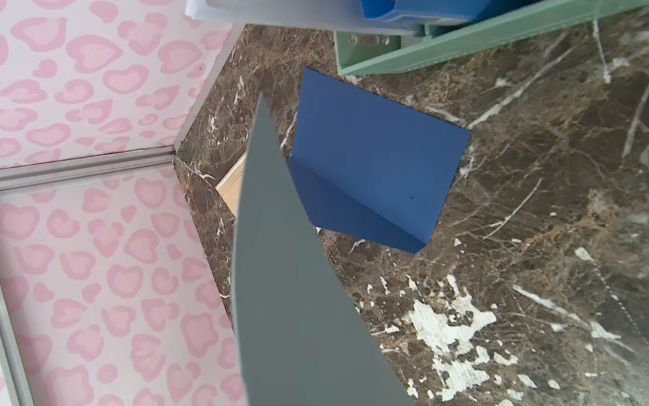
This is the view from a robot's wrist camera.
When pixel (x=549, y=381) and pixel (x=34, y=380) are compared by camera distance, the farther is pixel (x=34, y=380).
The distance from the camera to pixel (x=442, y=401) is 44.2 centimetres.
Taking depth into account, pixel (x=603, y=161) and pixel (x=627, y=328) are 11.4 centimetres apart.
Pixel (x=603, y=161) sits 31.3 centimetres from the camera.
The actual distance between pixel (x=34, y=380) and pixel (x=485, y=56) is close to 77.5 centimetres.
The estimated depth of pixel (x=223, y=236) from the camera is 72.9 centimetres.
The camera depth at pixel (x=485, y=56) is 35.5 centimetres.
Straight-line distance, pixel (x=442, y=401) to pixel (x=549, y=381): 11.8 centimetres.
